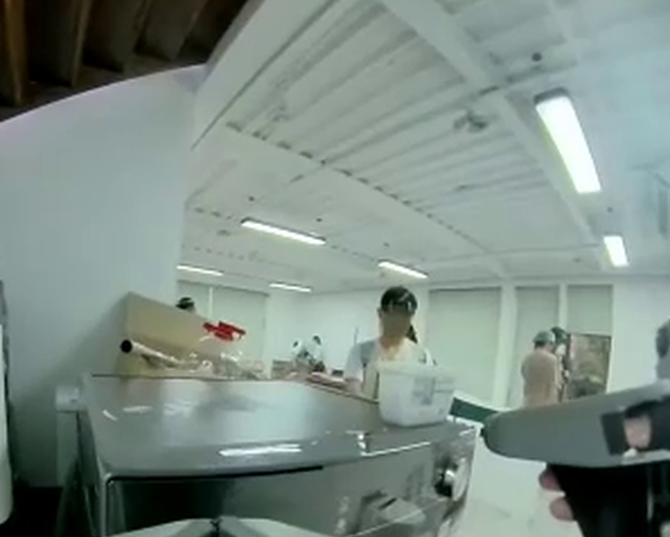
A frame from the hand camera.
* **more distant of the spot at pixel column 488, row 479 / the spot at pixel column 50, row 111:** the spot at pixel column 488, row 479
* **the spot at pixel column 199, row 456 range from camera:** 25 cm
* **the spot at pixel column 321, row 217 vs the spot at pixel column 199, row 163 farther:** the spot at pixel column 321, row 217
* **lens-to-spot at pixel column 68, row 278 distance:** 122 cm
* **depth to the spot at pixel column 346, row 86:** 221 cm
